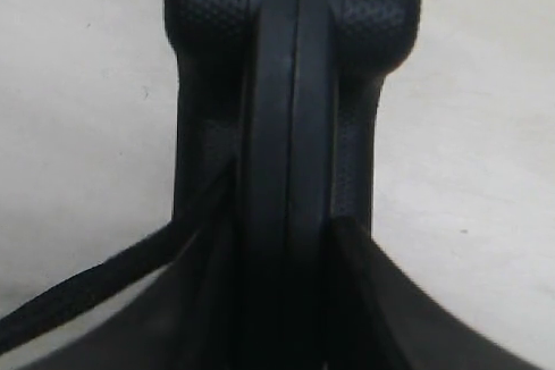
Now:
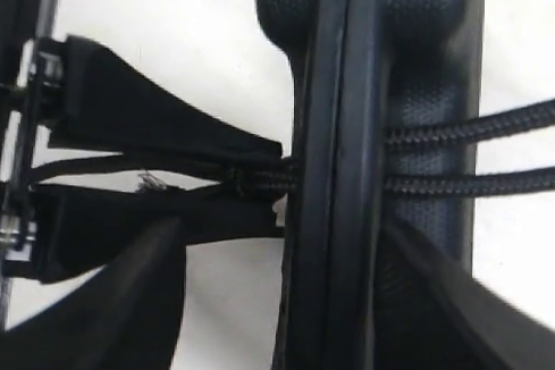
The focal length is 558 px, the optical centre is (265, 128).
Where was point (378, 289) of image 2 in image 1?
on the gripper
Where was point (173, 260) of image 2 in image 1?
on the gripper
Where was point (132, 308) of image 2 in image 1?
on the gripper
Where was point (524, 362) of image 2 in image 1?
on the gripper
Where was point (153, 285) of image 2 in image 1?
on the gripper
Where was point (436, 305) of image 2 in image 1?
on the gripper
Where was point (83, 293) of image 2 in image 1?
on the gripper
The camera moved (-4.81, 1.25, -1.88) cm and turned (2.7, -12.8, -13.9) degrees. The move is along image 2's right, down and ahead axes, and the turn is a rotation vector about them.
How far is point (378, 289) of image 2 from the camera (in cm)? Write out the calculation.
Same point in image 1: it moves with the camera, so can't triangulate
Depth ≈ 11.0 cm
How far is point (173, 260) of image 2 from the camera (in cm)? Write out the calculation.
Same point in image 1: it moves with the camera, so can't triangulate
Depth ≈ 10.3 cm
